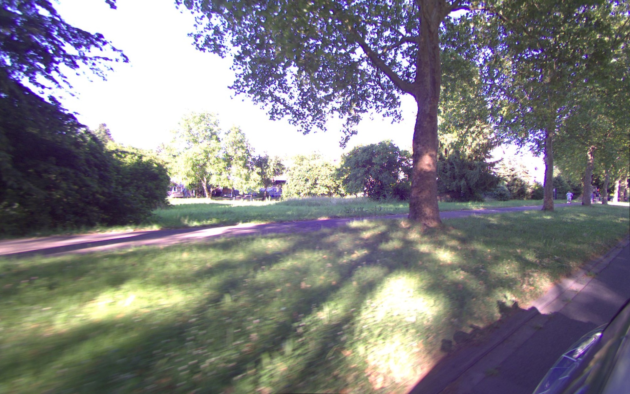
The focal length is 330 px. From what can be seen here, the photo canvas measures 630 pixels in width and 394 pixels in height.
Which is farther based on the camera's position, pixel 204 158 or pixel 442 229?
pixel 204 158

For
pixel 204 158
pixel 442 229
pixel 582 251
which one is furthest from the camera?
pixel 204 158

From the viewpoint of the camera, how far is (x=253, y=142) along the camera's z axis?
5082cm

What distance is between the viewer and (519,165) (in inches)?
2583

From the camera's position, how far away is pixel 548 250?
737 cm

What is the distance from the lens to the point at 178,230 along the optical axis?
9.21 meters

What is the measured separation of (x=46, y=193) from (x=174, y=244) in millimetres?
5309

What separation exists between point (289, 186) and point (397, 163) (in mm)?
17896

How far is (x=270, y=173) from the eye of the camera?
178 ft

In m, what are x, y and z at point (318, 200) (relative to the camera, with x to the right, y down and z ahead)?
(0.71, 0.65, 31.25)

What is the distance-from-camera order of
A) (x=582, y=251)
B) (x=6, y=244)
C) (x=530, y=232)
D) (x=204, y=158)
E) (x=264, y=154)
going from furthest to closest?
(x=264, y=154) → (x=204, y=158) → (x=530, y=232) → (x=582, y=251) → (x=6, y=244)

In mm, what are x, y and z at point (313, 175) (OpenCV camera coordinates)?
(374, -2593, 50597)

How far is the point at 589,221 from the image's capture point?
14.1 m

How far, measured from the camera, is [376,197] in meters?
36.2

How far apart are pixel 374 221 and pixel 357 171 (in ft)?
81.0

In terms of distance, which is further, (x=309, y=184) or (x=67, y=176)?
(x=309, y=184)

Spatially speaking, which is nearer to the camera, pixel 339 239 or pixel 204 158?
pixel 339 239

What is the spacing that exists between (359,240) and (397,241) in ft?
3.16

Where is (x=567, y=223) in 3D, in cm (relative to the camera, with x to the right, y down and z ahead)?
(1026, 115, 1301)

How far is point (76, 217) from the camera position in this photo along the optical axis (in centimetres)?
1106

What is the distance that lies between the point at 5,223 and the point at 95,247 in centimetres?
418

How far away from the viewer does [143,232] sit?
868cm

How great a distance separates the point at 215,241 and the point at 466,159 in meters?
42.7
